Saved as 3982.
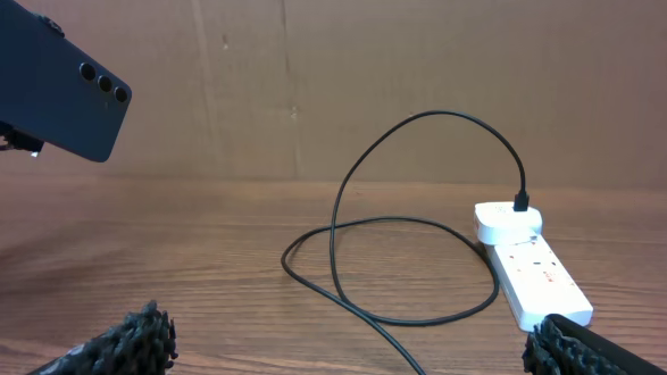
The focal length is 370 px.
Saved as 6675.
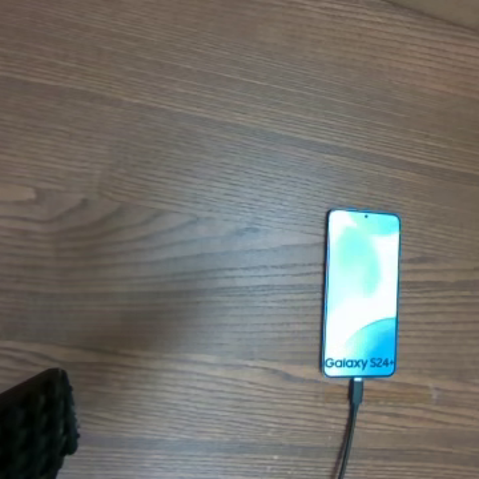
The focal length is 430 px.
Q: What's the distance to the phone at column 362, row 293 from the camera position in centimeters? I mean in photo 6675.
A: 41.2 centimetres
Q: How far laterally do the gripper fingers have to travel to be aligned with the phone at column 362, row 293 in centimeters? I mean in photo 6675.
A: 7.6 centimetres right
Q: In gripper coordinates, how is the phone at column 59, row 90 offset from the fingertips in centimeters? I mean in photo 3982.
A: 21.8 centimetres left, 3.1 centimetres up, 19.7 centimetres forward
